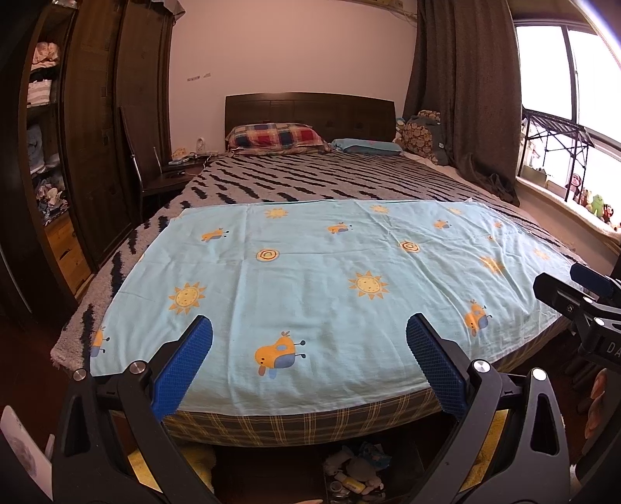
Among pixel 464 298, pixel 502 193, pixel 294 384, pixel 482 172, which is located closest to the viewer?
pixel 294 384

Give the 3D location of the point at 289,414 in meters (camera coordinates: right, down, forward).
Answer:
(-0.024, 0.186, 0.223)

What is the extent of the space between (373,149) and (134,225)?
69.84 inches

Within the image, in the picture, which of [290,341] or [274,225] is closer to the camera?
[290,341]

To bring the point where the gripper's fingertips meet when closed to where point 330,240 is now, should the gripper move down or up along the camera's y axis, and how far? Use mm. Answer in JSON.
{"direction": "up", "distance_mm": 54}

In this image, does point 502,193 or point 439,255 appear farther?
point 502,193

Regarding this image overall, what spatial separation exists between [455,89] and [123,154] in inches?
87.65

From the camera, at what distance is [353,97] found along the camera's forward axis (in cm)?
173.6

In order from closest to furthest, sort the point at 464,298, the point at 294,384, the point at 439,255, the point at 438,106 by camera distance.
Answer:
the point at 294,384 → the point at 464,298 → the point at 439,255 → the point at 438,106

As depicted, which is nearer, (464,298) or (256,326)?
(256,326)

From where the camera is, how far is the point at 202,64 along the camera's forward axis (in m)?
1.414

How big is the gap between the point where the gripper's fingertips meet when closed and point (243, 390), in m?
0.167

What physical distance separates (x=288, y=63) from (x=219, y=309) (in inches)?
80.92

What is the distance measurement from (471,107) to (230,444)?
1.861m

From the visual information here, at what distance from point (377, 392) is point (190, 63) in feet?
7.814

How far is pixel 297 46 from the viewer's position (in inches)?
58.06

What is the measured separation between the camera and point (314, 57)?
1.544 m

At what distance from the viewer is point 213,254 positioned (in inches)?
17.27

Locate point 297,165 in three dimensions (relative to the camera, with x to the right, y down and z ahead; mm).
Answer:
(-70, -447, 1216)

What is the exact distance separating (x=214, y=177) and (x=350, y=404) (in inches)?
42.04

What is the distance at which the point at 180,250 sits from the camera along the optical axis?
44.4 cm

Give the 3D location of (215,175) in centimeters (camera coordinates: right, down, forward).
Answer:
(-46.0, -36.1, 105.0)

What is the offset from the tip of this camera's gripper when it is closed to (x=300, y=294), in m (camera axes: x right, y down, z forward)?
(-0.015, 0.030, 0.215)

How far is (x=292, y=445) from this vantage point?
0.273 m

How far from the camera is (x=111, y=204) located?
1022mm

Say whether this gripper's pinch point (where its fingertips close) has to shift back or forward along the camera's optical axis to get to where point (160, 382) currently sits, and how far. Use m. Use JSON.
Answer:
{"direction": "back", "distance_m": 0.071}

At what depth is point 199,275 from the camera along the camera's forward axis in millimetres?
379
